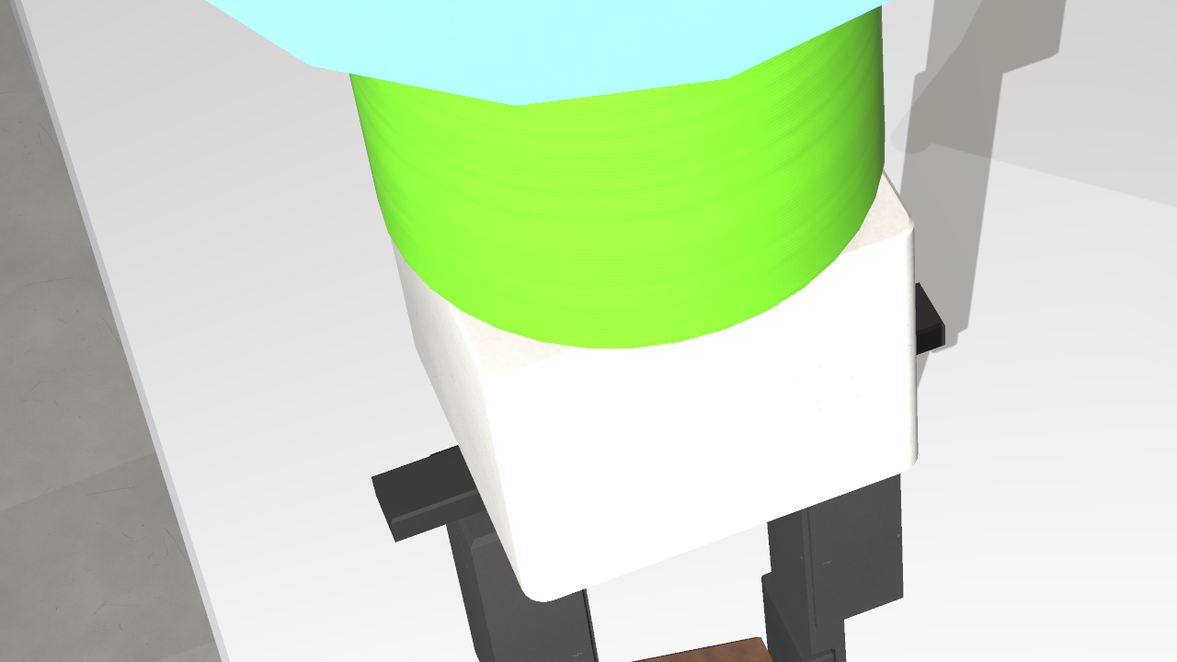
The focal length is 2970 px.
> How far off is the spot at pixel x=717, y=638 from whoever took this picture?
approximately 73.3 cm
> How far is the spot at pixel x=675, y=658 to the spot at pixel x=550, y=7?
approximately 25.0 cm
> Which has more distance from the camera: the spot at pixel x=386, y=239 or the spot at pixel x=727, y=656?
the spot at pixel x=386, y=239
> What distance separates the spot at pixel x=675, y=658 from the camera?
approximately 55.5 cm
> camera to the spot at pixel x=550, y=7 distance pls
approximately 32.4 cm
> Is the spot at pixel x=368, y=204 at less than 140 cm from the camera? Reply YES or NO.
YES
> how far away is the spot at pixel x=764, y=660 from the camera in this shot
approximately 55.8 cm
